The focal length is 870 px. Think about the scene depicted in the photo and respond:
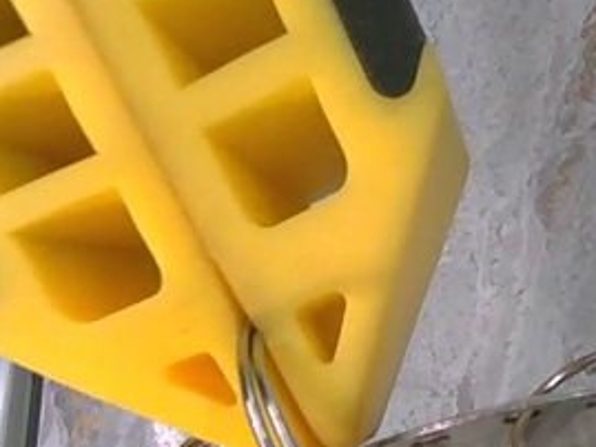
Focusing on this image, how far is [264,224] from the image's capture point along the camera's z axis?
0.08m

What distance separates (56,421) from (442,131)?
23.4 centimetres

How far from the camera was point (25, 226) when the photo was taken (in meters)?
0.08

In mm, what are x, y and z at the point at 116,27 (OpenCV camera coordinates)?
(-15, -16, 76)

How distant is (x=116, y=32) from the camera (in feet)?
0.25

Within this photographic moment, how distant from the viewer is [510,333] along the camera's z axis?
0.26 metres

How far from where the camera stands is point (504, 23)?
323mm

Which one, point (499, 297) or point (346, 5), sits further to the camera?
point (499, 297)

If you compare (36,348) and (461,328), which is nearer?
(36,348)

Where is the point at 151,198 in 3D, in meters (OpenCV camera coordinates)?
(-0.012, -0.002, 0.079)

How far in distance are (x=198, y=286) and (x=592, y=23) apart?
0.28m

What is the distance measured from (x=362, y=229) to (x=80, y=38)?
28 millimetres

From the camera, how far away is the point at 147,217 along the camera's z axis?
79 mm

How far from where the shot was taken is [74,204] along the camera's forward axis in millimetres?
80

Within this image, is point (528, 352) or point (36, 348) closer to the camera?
point (36, 348)

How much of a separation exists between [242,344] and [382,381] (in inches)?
0.58

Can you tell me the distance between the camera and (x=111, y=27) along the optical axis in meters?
0.08
